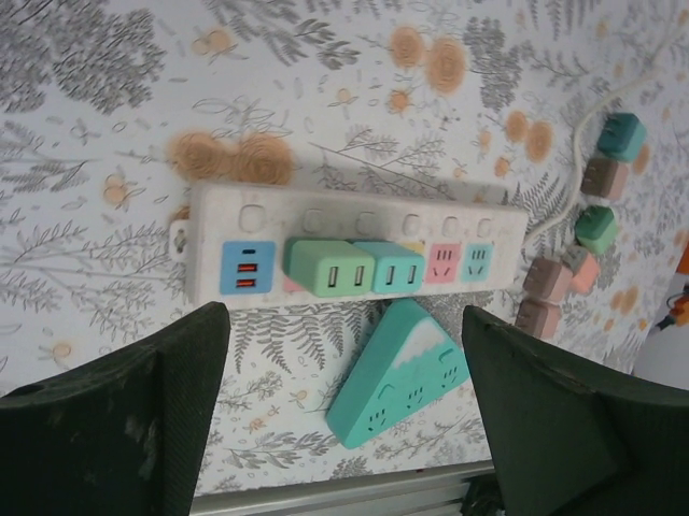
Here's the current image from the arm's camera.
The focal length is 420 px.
1. From which side of the photo should a sideways-moving cover start so that the power strip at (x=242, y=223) stays visible longer than the teal plug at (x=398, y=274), left or right?
a) left b) right
b
2. Excluding the object nearer the right edge of the view, which one remains, the teal plug or the power strip?
a) the teal plug b) the power strip
b
